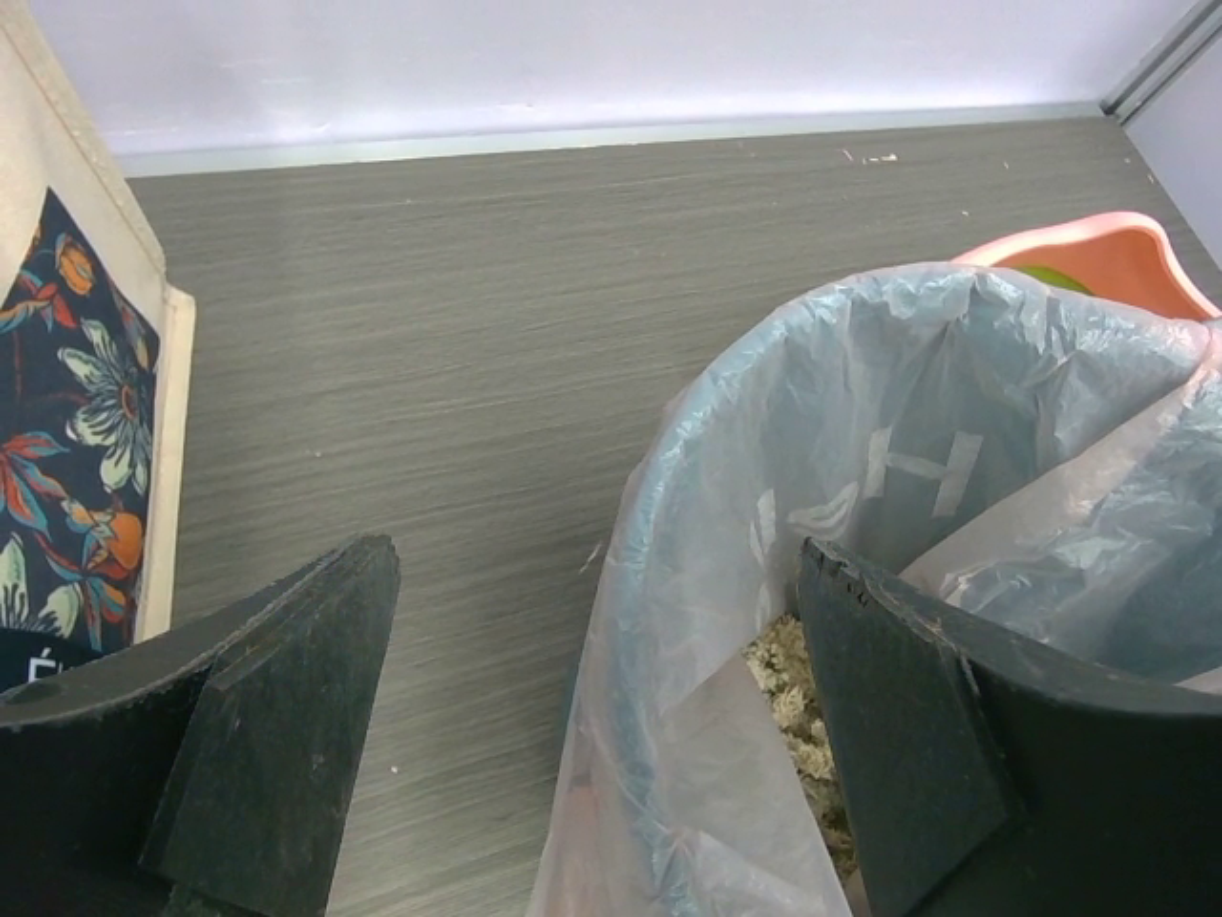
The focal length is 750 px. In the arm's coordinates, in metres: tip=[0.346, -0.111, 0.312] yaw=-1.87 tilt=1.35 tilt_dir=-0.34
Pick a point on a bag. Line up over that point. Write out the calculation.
Bag: at (999, 434)
Going straight down, the gripper lands at: (498, 737)
Gap right in the image ≈ 0.153 m
Gap up in the image ≈ 0.073 m
Image right, in the arm's axes = (cos(yaw), sin(yaw)) = (cos(-1.87), sin(-1.87)) = (-0.295, -0.956)
Image up, in the arm's axes = (-sin(yaw), cos(yaw)) = (0.956, -0.295)
Move = gap right · image right + gap up · image up = 0.153 · (-0.295, -0.956) + 0.073 · (0.956, -0.295) = (0.025, -0.168) m
Goal = tip + move = (0.346, -0.111) + (0.025, -0.168) = (0.371, -0.279) m
Distance to move = √(0.025² + (-0.168)²) = 0.170 m
Lined up to begin with (within 0.02 m)? 0.170 ≥ 0.02, so no
